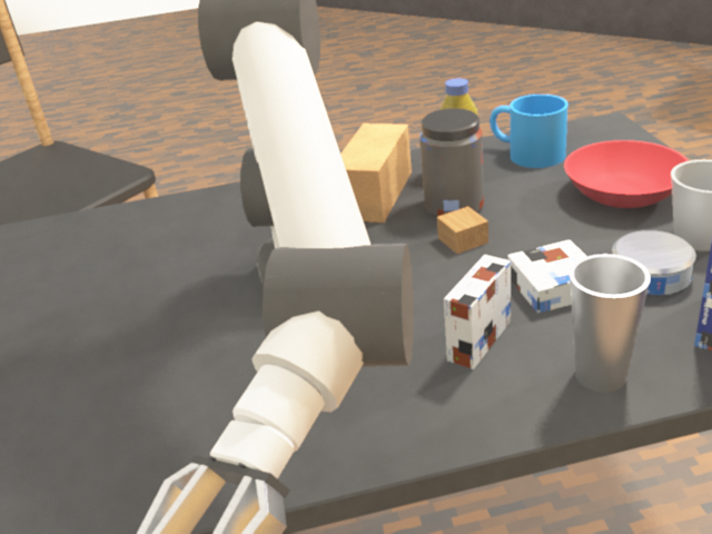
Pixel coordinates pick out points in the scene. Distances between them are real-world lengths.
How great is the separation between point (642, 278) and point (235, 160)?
2311 millimetres

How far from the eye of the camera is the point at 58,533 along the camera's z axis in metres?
0.623

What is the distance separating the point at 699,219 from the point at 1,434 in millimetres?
753

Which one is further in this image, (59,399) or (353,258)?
(59,399)

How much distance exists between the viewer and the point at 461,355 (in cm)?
73.0

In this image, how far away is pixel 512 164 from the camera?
1093 mm

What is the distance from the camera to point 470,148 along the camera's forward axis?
0.922m

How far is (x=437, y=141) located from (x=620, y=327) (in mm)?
372

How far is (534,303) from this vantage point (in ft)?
2.608

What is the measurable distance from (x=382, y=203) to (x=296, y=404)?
515 mm

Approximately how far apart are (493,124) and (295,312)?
689 mm

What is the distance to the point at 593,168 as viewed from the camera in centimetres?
101.7

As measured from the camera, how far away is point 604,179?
1.013m

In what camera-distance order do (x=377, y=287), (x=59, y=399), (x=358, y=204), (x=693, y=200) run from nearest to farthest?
(x=377, y=287), (x=59, y=399), (x=693, y=200), (x=358, y=204)

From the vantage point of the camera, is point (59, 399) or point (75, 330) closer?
point (59, 399)

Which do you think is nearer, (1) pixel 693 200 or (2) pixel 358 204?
(1) pixel 693 200

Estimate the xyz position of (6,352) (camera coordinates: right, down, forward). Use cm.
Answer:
(-38.3, 9.3, 84.3)

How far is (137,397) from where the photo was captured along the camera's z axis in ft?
2.471

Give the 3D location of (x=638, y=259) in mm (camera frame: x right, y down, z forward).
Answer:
(298, -8, 794)

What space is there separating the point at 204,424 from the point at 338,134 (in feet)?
7.571

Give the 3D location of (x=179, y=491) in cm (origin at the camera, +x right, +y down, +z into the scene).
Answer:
(-11.9, 15.2, 51.9)

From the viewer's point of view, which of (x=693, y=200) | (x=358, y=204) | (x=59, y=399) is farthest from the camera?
(x=358, y=204)

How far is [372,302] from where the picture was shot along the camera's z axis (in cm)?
51.1
